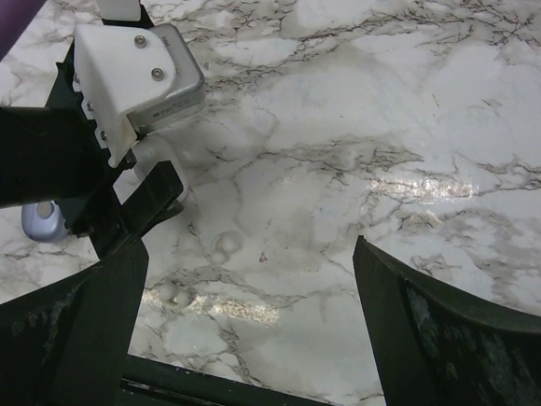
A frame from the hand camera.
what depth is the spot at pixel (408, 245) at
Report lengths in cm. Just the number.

29.3

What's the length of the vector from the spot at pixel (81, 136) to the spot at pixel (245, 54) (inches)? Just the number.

7.0

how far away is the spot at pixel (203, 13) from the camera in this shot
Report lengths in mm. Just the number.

342

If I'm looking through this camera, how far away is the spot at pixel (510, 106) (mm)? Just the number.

285

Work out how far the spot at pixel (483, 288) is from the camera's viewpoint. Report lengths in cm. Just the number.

28.0

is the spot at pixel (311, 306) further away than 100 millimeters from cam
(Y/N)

Y

